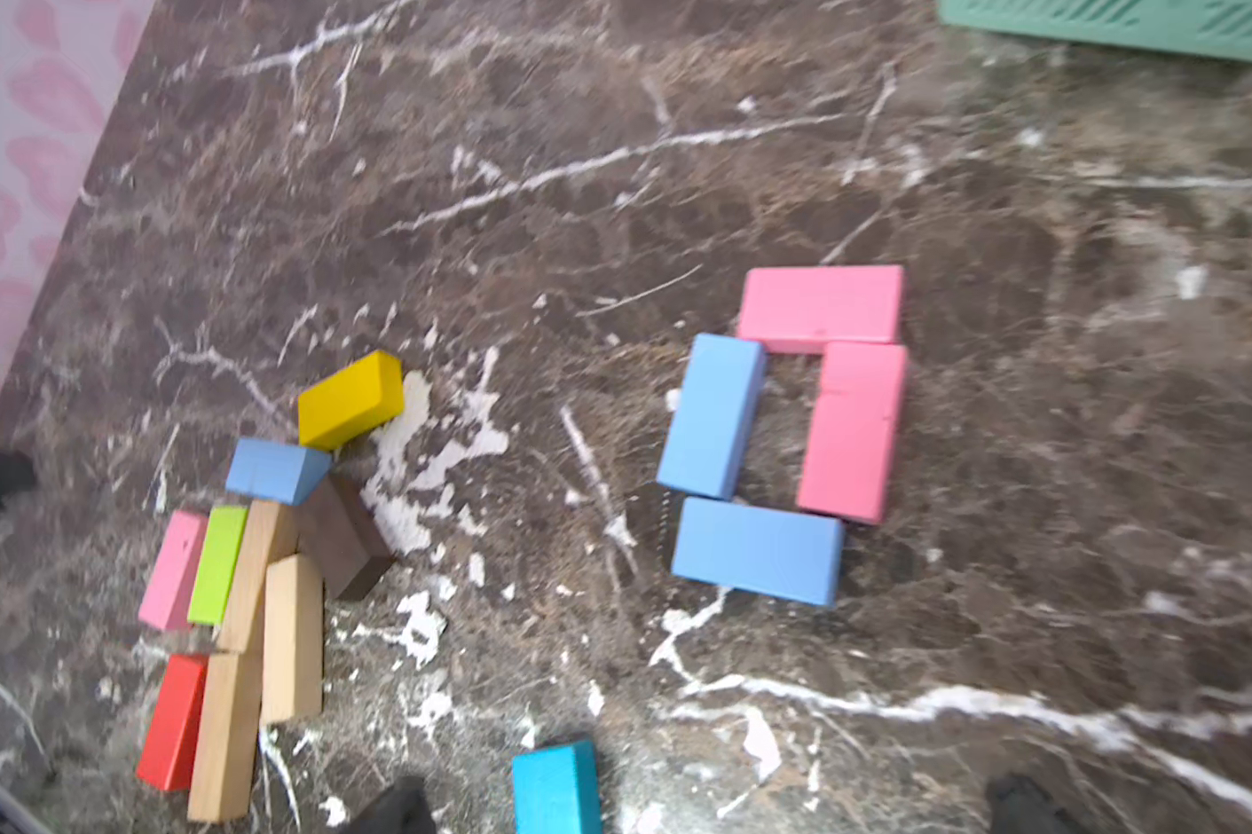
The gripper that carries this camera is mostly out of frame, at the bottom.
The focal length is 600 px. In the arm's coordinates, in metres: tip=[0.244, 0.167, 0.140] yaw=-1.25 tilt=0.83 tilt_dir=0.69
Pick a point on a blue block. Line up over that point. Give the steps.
Blue block: pixel (556, 800)
Where the gripper would land: (846, 735)
Offset right in the image ≈ -0.108 m
Offset up in the image ≈ -0.025 m
Image right, in the arm's axes = (cos(yaw), sin(yaw)) = (cos(-1.25), sin(-1.25)) = (0.315, -0.949)
Image up, in the arm's axes = (-sin(yaw), cos(yaw)) = (0.949, 0.315)
Move = offset right × image right + offset up × image up = -0.108 × (0.315, -0.949) + (-0.025) × (0.949, 0.315) = (-0.058, 0.095) m
Target = tip + move = (0.244, 0.167) + (-0.058, 0.095) = (0.186, 0.262) m
Length of the move = √((-0.058)² + 0.095²) = 0.111 m
Lined up before the move (within 0.02 m)? 0.111 ≥ 0.02, so no
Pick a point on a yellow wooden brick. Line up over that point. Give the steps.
Yellow wooden brick: pixel (355, 397)
Where the gripper would land: (846, 735)
Offset right in the image ≈ -0.245 m
Offset up in the image ≈ 0.148 m
Image right, in the arm's axes = (cos(yaw), sin(yaw)) = (cos(-1.25), sin(-1.25)) = (0.315, -0.949)
Image up, in the arm's axes = (-sin(yaw), cos(yaw)) = (0.949, 0.315)
Move = offset right × image right + offset up × image up = -0.245 × (0.315, -0.949) + 0.148 × (0.949, 0.315) = (0.063, 0.279) m
Target = tip + move = (0.244, 0.167) + (0.063, 0.279) = (0.307, 0.446) m
Length of the move = √(0.063² + 0.279²) = 0.286 m
Lined up before the move (within 0.02 m)? 0.286 ≥ 0.02, so no
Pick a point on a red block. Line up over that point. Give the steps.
Red block: pixel (172, 738)
Where the gripper would land: (846, 735)
Offset right in the image ≈ -0.349 m
Offset up in the image ≈ -0.015 m
Image right, in the arm's axes = (cos(yaw), sin(yaw)) = (cos(-1.25), sin(-1.25)) = (0.315, -0.949)
Image up, in the arm's axes = (-sin(yaw), cos(yaw)) = (0.949, 0.315)
Move = offset right × image right + offset up × image up = -0.349 × (0.315, -0.949) + (-0.015) × (0.949, 0.315) = (-0.124, 0.326) m
Target = tip + move = (0.244, 0.167) + (-0.124, 0.326) = (0.120, 0.493) m
Length of the move = √((-0.124)² + 0.326²) = 0.349 m
Lined up before the move (within 0.02 m)? 0.349 ≥ 0.02, so no
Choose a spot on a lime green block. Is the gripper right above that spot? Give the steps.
Lime green block: pixel (225, 527)
Where the gripper would land: (846, 735)
Offset right in the image ≈ -0.336 m
Offset up in the image ≈ 0.089 m
Image right, in the arm's axes = (cos(yaw), sin(yaw)) = (cos(-1.25), sin(-1.25)) = (0.315, -0.949)
Image up, in the arm's axes = (-sin(yaw), cos(yaw)) = (0.949, 0.315)
Move = offset right × image right + offset up × image up = -0.336 × (0.315, -0.949) + 0.089 × (0.949, 0.315) = (-0.021, 0.347) m
Target = tip + move = (0.244, 0.167) + (-0.021, 0.347) = (0.223, 0.514) m
Length of the move = √((-0.021)² + 0.347²) = 0.348 m
Lined up (within 0.02 m)? 0.348 ≥ 0.02, so no
